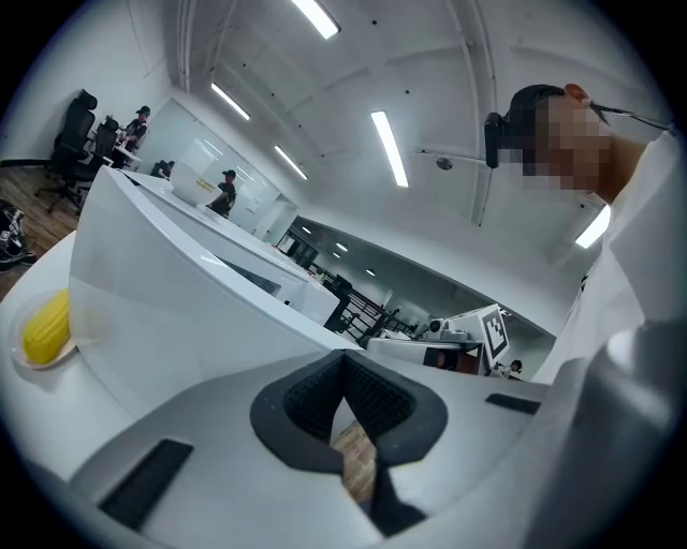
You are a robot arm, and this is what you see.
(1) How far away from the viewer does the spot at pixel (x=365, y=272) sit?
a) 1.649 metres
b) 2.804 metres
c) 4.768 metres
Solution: c
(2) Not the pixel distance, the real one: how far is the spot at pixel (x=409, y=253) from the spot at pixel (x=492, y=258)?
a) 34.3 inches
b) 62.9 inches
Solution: b
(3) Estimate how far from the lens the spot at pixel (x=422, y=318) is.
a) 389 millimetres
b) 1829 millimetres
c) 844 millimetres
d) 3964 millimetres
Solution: d
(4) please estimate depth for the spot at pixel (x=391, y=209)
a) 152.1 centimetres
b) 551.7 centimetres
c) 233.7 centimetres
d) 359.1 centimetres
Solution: d
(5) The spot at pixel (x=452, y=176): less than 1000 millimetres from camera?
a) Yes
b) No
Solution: b
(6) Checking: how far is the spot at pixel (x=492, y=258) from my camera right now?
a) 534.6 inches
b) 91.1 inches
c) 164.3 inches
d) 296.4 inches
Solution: b
